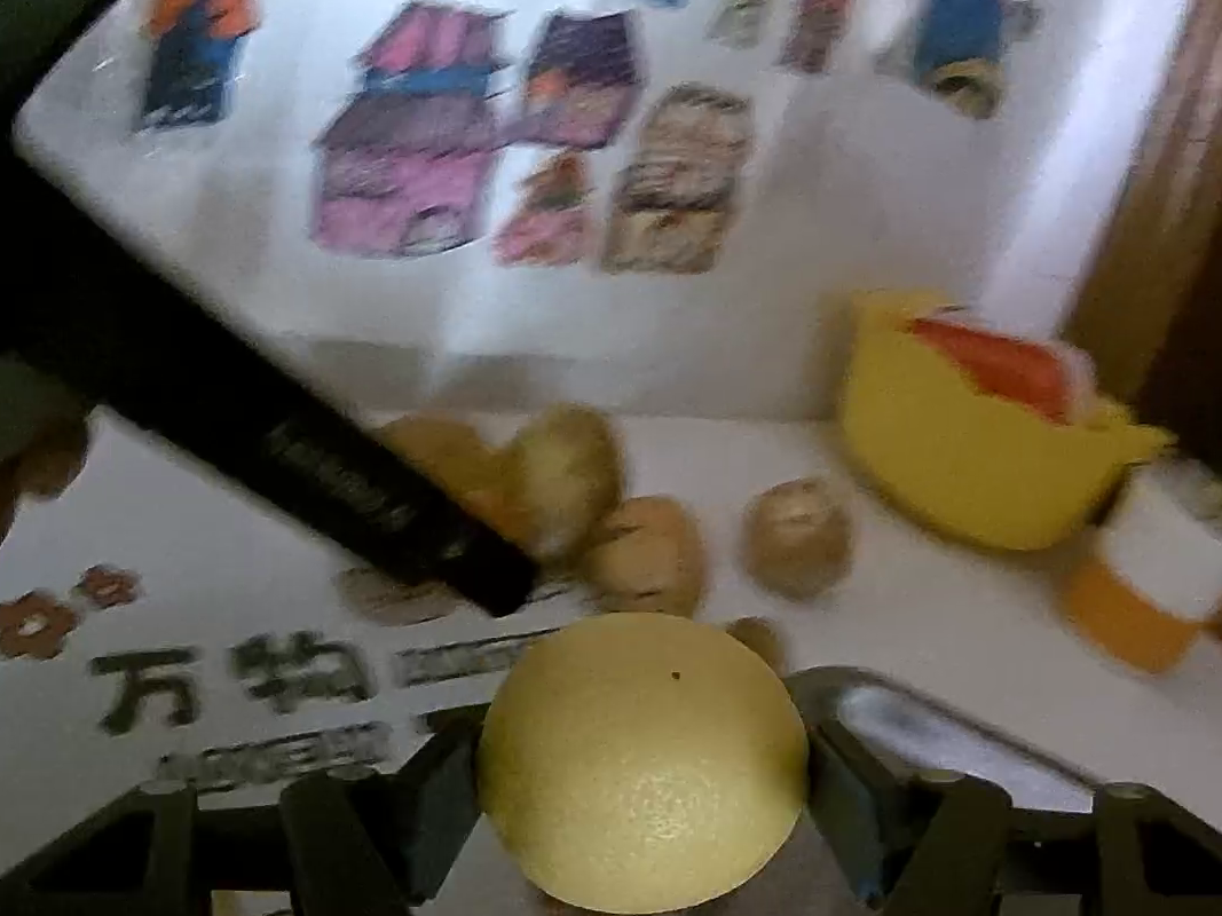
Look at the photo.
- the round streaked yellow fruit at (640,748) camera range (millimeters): 118
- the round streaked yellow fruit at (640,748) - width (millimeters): 50
